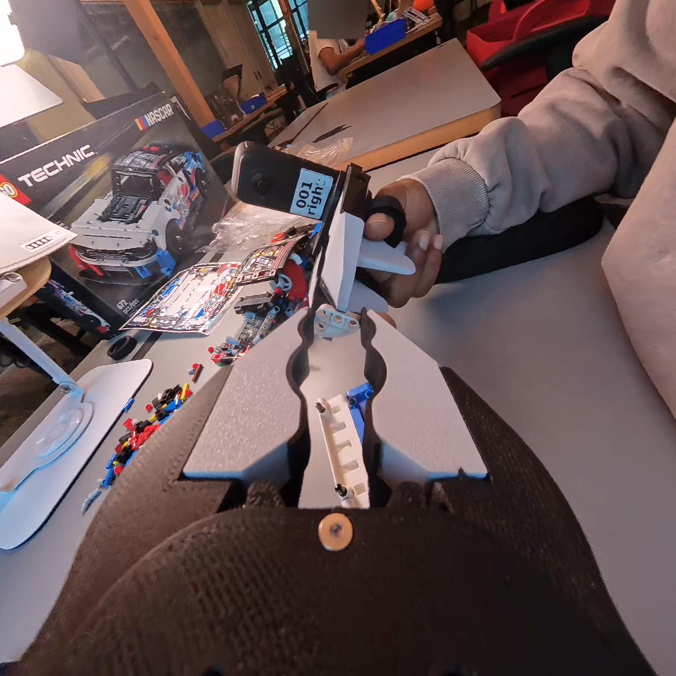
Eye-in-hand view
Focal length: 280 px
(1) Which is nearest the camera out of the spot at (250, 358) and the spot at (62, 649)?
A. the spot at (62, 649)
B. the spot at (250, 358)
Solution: A. the spot at (62, 649)
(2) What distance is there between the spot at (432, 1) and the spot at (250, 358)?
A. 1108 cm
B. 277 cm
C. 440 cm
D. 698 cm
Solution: C. 440 cm
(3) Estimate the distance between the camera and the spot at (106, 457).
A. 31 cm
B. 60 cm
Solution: A. 31 cm
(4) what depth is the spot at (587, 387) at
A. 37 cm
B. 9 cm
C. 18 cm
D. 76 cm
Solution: C. 18 cm
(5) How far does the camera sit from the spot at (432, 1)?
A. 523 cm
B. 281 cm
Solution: B. 281 cm
